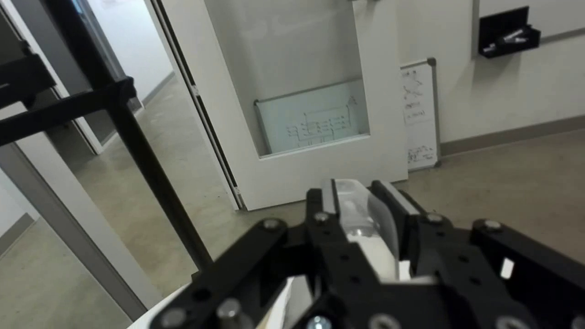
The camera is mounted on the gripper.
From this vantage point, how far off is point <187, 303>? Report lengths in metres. Approximately 0.086 metres.
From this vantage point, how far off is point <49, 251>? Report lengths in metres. Approximately 2.336 metres.
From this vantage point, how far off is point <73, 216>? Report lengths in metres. Approximately 1.003 metres.
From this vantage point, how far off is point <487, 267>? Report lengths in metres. Approximately 0.095 metres.
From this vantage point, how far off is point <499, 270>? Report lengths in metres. Approximately 0.115 metres.
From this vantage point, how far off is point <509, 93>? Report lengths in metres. Approximately 1.815 metres.
